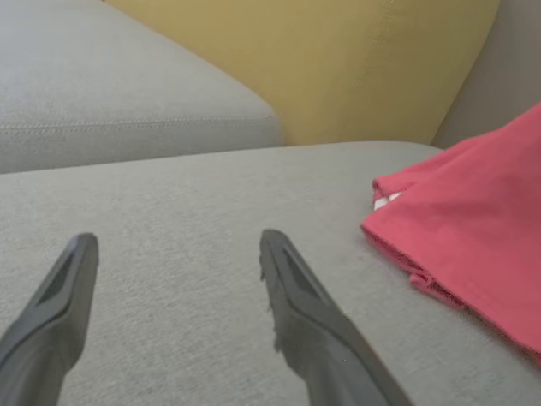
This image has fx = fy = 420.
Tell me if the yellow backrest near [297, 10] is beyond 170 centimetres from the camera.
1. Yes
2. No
2
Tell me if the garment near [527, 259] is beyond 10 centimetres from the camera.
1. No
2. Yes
2
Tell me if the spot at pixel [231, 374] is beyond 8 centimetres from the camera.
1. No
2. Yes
2
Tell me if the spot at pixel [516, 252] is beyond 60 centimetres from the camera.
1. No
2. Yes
1
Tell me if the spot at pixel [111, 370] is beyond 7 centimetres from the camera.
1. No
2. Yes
2
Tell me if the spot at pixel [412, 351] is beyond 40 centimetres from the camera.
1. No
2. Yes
1
